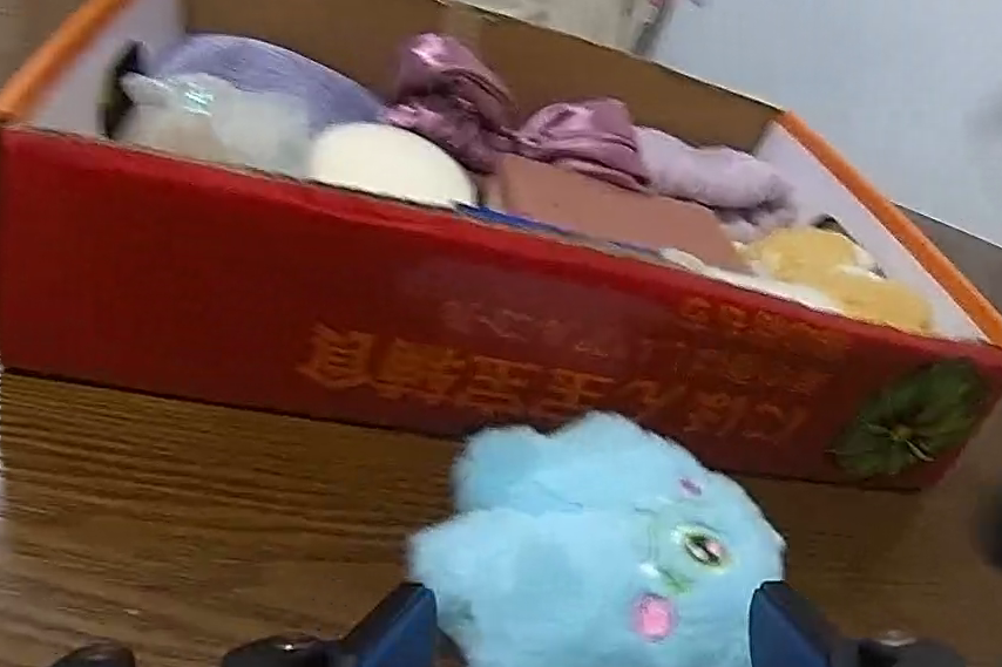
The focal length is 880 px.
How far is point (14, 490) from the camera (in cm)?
16.9
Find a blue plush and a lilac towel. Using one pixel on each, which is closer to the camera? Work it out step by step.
Blue plush: pixel (591, 574), depth ≈ 17.8 cm
Lilac towel: pixel (252, 66), depth ≈ 31.6 cm
Depths: 17.8 < 31.6
Closer: blue plush
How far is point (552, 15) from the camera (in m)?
0.972
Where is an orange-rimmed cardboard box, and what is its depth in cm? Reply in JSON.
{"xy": [148, 273], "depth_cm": 19.4}
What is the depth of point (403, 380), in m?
0.231
